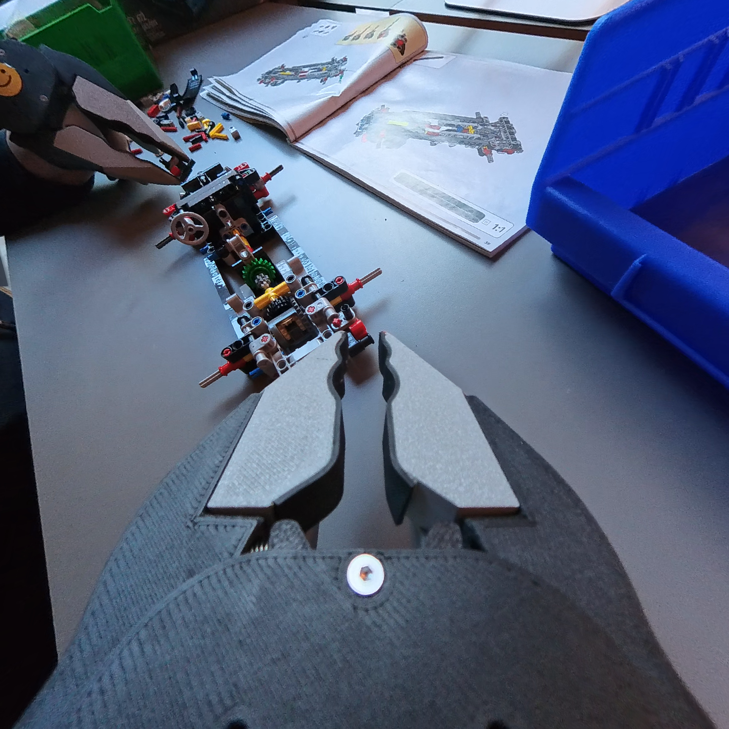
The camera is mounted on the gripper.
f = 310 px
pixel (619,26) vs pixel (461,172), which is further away That would be pixel (461,172).
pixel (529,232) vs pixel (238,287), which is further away That would be pixel (238,287).
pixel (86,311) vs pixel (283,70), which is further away That would be pixel (283,70).
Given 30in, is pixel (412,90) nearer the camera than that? Yes
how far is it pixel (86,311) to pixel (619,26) About 15.4in, straight-line.
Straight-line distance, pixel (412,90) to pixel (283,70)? About 8.4in, straight-line.
